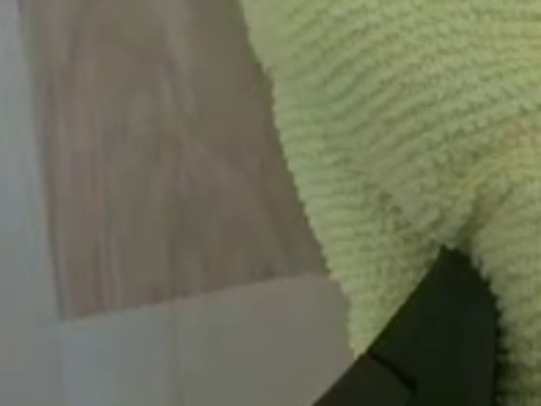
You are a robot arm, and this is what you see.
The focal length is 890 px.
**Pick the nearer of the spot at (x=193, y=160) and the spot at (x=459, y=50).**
The spot at (x=459, y=50).

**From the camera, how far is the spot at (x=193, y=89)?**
About 13.3 centimetres.

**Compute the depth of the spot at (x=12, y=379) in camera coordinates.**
About 13.7 centimetres.

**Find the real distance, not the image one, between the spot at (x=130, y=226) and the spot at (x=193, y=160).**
About 1.3 centimetres.

